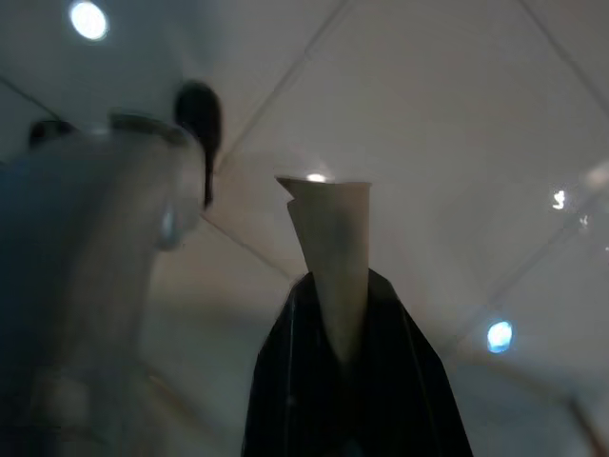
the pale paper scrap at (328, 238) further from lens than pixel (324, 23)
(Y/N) N
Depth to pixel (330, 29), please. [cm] 59.0 centimeters
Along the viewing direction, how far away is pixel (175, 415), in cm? 84.5 centimeters
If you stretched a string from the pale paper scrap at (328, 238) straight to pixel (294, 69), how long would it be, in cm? 58.3 centimeters
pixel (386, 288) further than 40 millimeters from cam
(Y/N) Y
